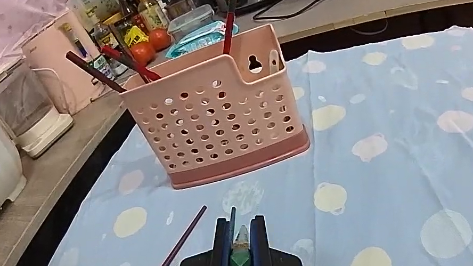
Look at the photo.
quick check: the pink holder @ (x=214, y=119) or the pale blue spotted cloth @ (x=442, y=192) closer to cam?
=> The pale blue spotted cloth
